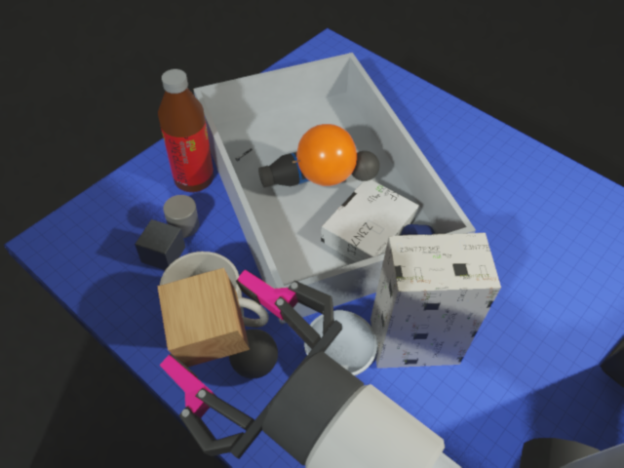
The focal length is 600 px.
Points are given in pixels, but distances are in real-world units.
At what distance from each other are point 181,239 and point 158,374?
18.1cm

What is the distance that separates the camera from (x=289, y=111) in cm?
97.3

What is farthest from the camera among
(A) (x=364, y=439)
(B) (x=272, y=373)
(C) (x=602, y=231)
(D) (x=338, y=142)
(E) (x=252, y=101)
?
(E) (x=252, y=101)

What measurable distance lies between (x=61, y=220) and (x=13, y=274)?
32.60 inches

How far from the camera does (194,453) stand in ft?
4.190

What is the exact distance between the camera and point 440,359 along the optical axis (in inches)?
27.59

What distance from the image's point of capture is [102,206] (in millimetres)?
849

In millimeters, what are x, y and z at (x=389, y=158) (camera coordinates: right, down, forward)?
(119, -116, 915)

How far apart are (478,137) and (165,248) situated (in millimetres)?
521

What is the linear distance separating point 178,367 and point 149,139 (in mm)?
1551

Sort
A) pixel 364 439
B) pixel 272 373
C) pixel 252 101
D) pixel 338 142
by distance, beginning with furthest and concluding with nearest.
pixel 252 101, pixel 338 142, pixel 272 373, pixel 364 439

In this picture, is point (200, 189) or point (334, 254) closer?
point (334, 254)

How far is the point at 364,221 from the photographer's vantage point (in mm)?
797

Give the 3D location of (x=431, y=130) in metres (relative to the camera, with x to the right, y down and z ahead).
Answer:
(0.192, -0.167, 0.960)

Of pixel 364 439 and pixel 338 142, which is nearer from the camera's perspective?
pixel 364 439

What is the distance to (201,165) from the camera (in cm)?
83.3

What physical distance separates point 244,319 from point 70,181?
1.208 meters

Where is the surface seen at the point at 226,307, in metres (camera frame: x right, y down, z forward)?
(-0.056, 0.048, 0.391)

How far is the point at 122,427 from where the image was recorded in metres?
1.307

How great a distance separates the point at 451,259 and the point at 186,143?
391 millimetres

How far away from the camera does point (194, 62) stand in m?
2.066

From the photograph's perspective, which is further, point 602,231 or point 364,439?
point 602,231

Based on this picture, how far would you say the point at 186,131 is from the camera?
773 millimetres
